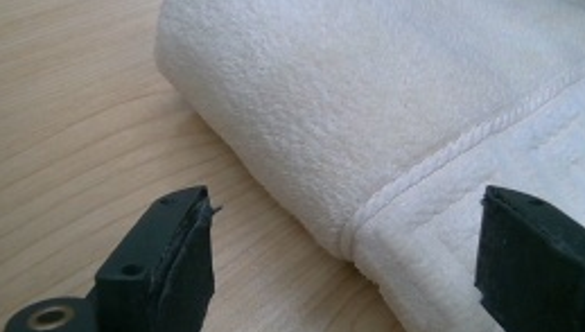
Taking depth into account, what's the distance between the spot at pixel (3, 7) and the spot at pixel (274, 290)?
Answer:
18.8 centimetres
How far back from the lens is the spot at pixel (432, 224)?
Answer:
13.1 centimetres
distance from camera to the spot at pixel (272, 285)?
Answer:
15.8 centimetres
Can you tell me whether the spot at pixel (504, 12) or the spot at pixel (274, 290) is closer to the camera?
Answer:
the spot at pixel (274, 290)
Depth order question: does the spot at pixel (3, 7) come after the spot at pixel (405, 86) going away from the camera? Write 1 for yes and 0 for no.
Answer:
1
How far is the spot at pixel (477, 163) away from the spot at pixel (272, 285)?
Answer:
7.4 centimetres
Let me check the distance from the spot at pixel (405, 86) to the spot at pixel (432, 224).
Answer:
4.3 centimetres
Camera-to-spot at pixel (477, 163) range?
Answer:
13.9 centimetres
